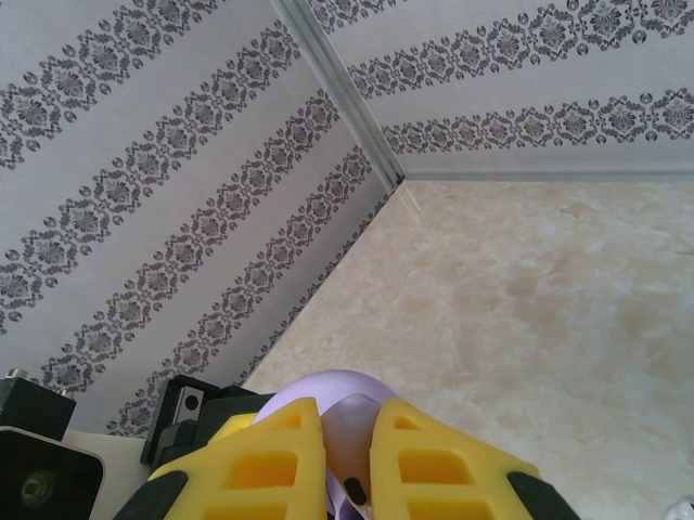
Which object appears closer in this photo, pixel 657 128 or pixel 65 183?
pixel 657 128

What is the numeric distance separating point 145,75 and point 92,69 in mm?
68

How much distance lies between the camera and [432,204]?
2.535 ft

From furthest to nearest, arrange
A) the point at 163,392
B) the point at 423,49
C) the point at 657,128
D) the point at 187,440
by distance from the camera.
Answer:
the point at 423,49 → the point at 657,128 → the point at 163,392 → the point at 187,440

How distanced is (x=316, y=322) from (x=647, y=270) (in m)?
0.469

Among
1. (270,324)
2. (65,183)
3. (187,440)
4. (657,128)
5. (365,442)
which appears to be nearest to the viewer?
(365,442)

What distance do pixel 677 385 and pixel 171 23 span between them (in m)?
0.763

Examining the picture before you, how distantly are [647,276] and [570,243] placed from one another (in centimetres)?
10.3

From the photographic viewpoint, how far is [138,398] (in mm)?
673

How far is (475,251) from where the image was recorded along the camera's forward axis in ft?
2.077

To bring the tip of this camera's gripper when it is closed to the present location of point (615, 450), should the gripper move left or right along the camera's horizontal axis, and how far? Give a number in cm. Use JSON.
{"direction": "right", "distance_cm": 23.7}

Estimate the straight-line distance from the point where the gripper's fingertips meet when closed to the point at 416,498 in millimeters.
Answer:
36

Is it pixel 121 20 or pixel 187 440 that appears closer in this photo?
pixel 187 440

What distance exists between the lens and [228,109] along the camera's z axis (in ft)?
2.280

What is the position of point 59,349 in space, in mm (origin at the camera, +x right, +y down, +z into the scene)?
(-405, 119, 593)

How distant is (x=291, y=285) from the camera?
2.715ft

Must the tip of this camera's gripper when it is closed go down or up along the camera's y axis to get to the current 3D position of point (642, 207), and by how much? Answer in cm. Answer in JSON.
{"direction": "up", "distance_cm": 10.7}

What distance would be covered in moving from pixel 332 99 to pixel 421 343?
50.9cm

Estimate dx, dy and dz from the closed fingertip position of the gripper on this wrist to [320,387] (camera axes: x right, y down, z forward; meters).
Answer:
(-0.008, -0.003, 0.019)

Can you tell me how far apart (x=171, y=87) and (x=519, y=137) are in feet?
1.771

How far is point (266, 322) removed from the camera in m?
0.804

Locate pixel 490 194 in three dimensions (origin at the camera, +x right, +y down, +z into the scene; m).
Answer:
(0.237, -0.116, 0.704)

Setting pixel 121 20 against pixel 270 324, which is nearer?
pixel 121 20

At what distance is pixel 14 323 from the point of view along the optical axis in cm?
55.6

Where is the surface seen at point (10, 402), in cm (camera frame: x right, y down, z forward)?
(-9.6, 3.9, 12.0)

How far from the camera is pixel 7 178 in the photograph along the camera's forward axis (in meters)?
0.528

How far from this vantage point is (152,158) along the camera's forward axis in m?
0.633
